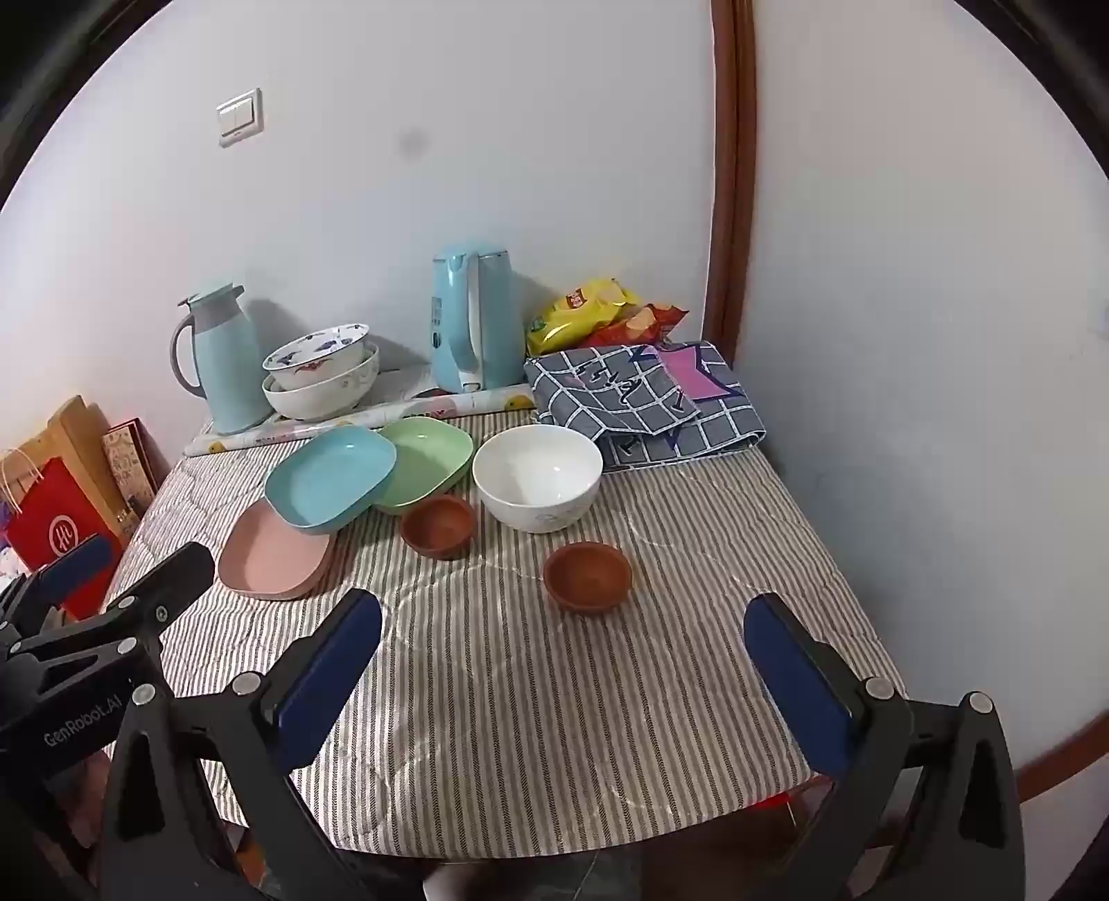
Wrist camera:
**Question:** So how far away from us is the green plate near (433, 452) in this picture? Give it in cm.
**Answer:** 50.3

**Question:** Could you estimate how far the pink plate near (267, 561) is from the camera? Give it in cm.
**Answer:** 36.5

**Question:** Edge to edge, how wide is the white bowl near (537, 477)? Give it in cm.
**Answer:** 11.8

**Question:** Is it the white bowl near (537, 477) or the small brown bowl near (587, 576) that's farther from the camera?
**Answer:** white bowl

